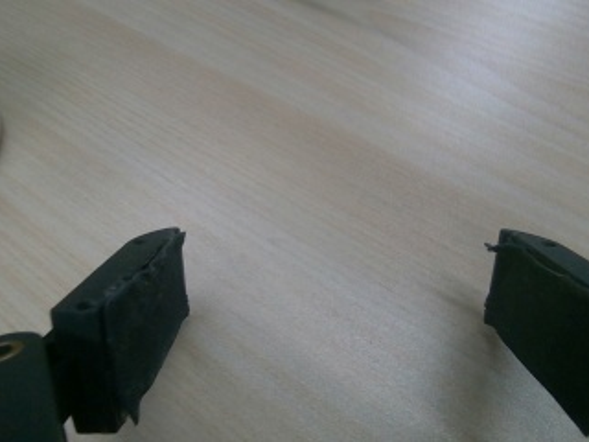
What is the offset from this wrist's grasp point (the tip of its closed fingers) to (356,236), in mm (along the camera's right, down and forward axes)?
(8, -2, 4)

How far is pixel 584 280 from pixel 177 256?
75 millimetres

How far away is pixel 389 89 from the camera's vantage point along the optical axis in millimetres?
147

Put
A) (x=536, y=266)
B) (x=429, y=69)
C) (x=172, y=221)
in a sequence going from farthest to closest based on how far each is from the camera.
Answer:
(x=429, y=69)
(x=172, y=221)
(x=536, y=266)

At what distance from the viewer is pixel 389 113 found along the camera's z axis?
141mm

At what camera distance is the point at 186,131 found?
0.136 metres

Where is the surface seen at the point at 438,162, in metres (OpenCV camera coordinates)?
(0.047, -0.019, 0.131)

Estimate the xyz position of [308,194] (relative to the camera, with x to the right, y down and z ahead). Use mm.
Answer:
(4, -8, 124)

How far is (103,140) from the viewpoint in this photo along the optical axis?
0.441ft

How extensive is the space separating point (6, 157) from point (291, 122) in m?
0.094

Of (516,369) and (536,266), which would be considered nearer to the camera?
(536,266)

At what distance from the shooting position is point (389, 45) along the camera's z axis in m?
0.160

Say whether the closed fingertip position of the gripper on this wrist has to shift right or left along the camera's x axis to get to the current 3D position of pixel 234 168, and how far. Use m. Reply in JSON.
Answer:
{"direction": "left", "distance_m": 0.029}

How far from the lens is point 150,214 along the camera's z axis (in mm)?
120

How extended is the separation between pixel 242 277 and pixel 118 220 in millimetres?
42

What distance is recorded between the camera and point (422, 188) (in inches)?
4.93

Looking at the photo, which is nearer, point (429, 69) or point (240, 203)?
point (240, 203)

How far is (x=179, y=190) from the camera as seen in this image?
0.124 meters

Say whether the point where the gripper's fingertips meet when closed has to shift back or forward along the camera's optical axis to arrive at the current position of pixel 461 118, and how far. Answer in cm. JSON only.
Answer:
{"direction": "forward", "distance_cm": 2.8}

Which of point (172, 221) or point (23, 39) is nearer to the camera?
point (172, 221)

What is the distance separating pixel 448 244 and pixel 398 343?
3.4cm

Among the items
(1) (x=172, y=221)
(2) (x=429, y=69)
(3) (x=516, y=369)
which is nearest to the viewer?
(3) (x=516, y=369)

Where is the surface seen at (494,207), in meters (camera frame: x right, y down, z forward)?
(0.061, -0.004, 0.122)

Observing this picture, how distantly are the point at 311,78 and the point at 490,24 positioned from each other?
0.084 meters

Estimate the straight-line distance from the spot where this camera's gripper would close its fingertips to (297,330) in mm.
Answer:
25

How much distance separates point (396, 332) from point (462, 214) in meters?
0.043

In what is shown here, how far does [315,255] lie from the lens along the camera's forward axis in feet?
0.373
